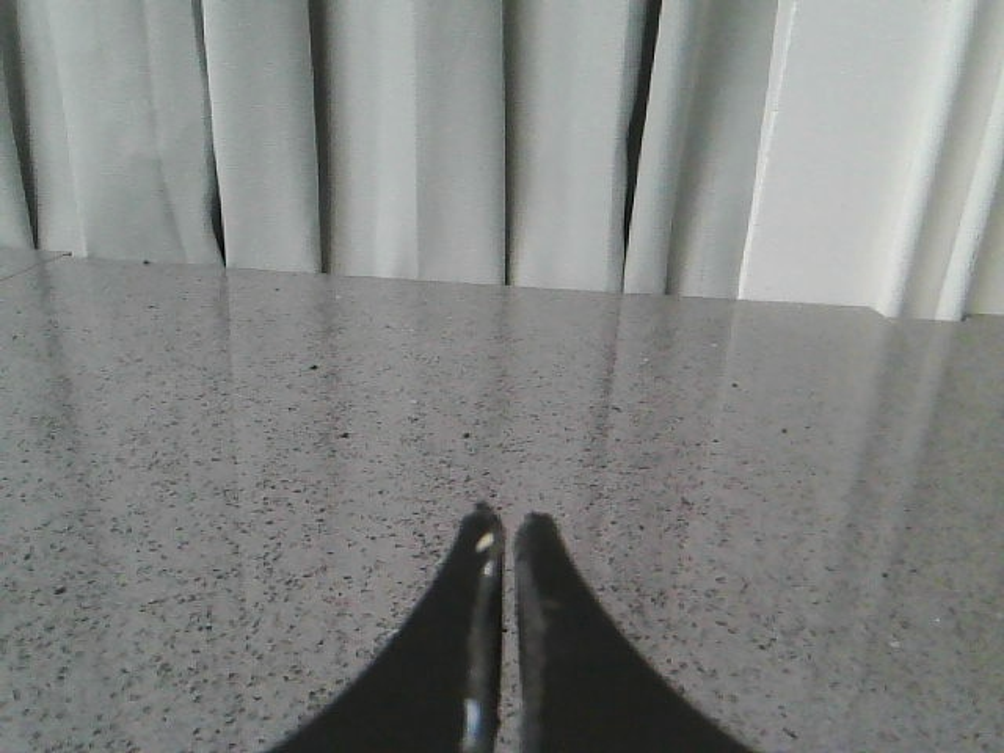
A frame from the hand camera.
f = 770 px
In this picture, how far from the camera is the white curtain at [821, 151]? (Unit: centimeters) 59.8 centimeters
